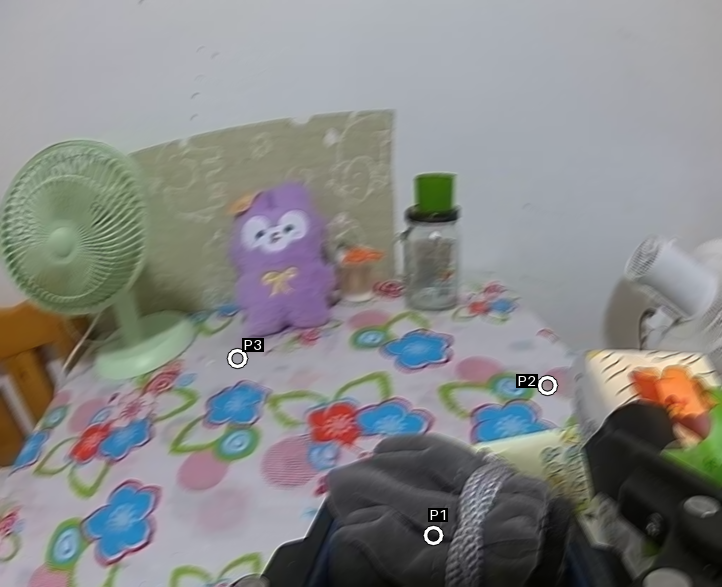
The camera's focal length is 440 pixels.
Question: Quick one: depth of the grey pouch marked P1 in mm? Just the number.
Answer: 82

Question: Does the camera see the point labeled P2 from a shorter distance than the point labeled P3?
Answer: Yes.

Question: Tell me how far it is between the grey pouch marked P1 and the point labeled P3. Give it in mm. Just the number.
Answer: 492

